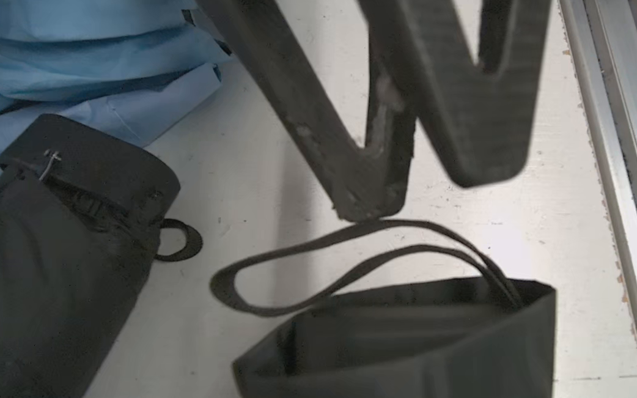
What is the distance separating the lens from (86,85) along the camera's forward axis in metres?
0.169

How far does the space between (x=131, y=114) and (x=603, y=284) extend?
0.203m

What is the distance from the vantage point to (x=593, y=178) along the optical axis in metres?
0.174

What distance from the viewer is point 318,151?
0.283ft

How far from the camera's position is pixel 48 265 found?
5.79 inches

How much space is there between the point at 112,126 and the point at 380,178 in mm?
125

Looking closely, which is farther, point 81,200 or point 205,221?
point 205,221

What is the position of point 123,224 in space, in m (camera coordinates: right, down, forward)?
(-0.065, 0.009, 0.159)

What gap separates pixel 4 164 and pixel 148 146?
0.048 m

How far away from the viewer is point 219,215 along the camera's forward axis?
0.592 ft

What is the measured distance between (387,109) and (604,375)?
14.1cm

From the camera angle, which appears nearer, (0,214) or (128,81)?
(0,214)

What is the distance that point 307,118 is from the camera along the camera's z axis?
3.36 inches

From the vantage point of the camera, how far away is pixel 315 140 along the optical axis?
8.6 cm

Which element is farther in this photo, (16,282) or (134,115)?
(134,115)

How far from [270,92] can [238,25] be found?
0.041 feet

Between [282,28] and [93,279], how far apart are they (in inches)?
4.32

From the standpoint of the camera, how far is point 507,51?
0.200 ft

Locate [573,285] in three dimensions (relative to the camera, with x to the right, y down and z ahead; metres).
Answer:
(0.110, 0.035, 0.158)

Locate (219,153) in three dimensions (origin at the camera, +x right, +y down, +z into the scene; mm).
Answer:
(-40, -18, 191)

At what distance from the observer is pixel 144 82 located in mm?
180
